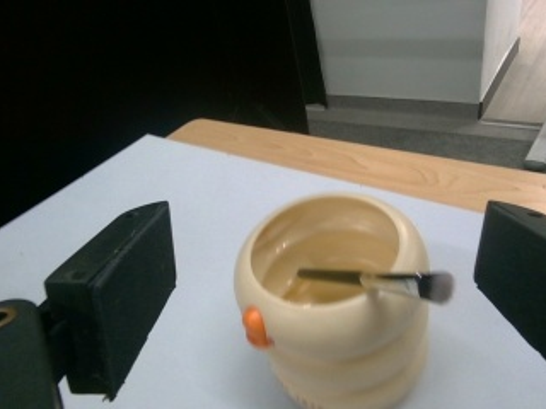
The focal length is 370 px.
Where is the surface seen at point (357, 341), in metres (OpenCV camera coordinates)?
(0.038, 0.061, 0.163)

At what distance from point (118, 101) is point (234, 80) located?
1.605 ft

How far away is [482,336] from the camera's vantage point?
0.752ft

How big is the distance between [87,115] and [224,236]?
3.301 feet

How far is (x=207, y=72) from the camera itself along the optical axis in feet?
4.77

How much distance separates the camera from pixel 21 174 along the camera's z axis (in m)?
1.08

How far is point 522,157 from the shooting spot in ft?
4.24

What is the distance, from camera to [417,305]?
0.17 m

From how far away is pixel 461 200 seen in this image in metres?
0.35

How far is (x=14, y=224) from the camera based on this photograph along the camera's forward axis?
49.5cm

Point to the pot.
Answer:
[336, 299]

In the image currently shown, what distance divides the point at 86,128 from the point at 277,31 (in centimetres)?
70.3

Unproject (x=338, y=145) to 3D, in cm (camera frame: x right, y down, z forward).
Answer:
(8.6, -7.7, 48.1)

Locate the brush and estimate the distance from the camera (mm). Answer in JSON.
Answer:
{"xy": [381, 280], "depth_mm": 154}

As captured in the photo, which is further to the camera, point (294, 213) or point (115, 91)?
point (115, 91)

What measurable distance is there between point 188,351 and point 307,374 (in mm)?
126

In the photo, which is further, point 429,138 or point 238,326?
point 429,138

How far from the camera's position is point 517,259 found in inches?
3.13

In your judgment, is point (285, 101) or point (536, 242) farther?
point (285, 101)
